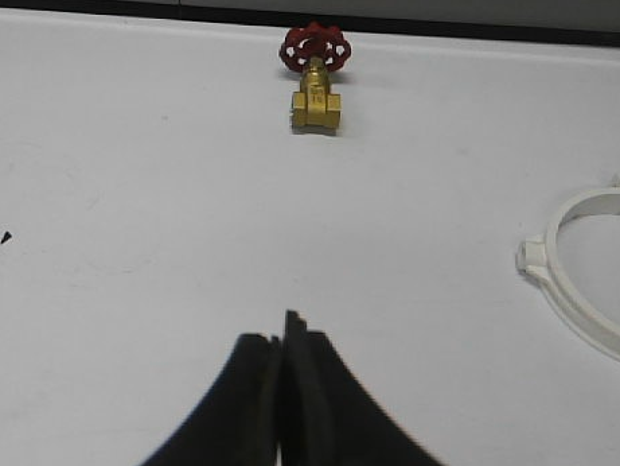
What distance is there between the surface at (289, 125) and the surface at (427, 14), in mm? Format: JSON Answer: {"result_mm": 168}
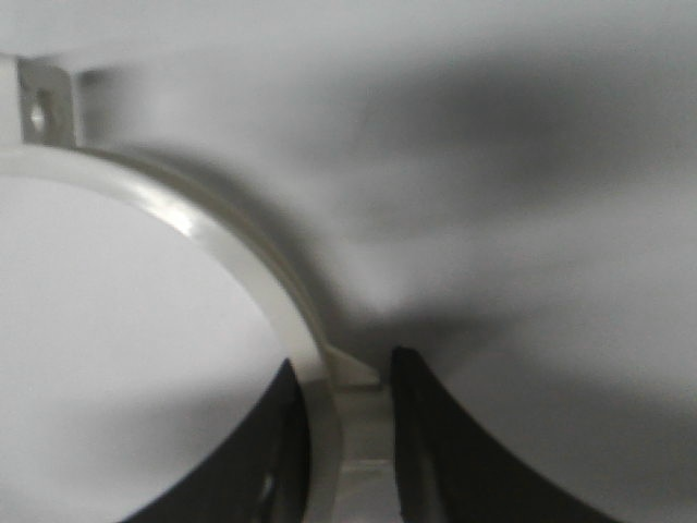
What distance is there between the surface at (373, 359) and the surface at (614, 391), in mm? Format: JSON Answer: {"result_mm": 55}
